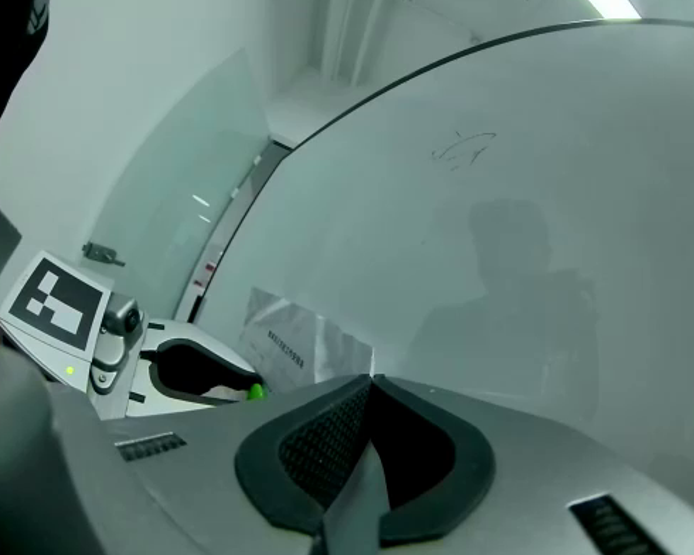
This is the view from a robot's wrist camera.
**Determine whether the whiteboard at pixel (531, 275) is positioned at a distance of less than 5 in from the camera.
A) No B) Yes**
B

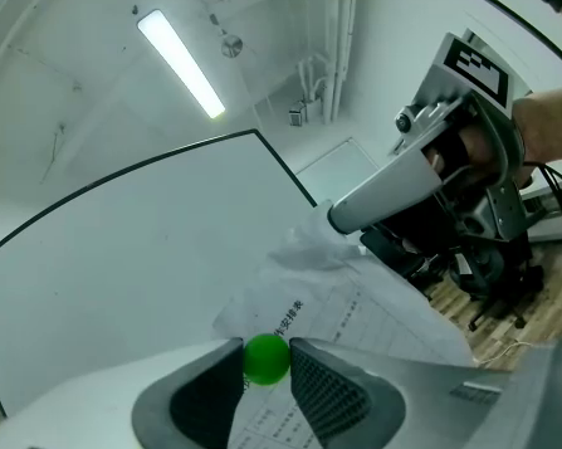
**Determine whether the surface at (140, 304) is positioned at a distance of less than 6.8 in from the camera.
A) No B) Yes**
A

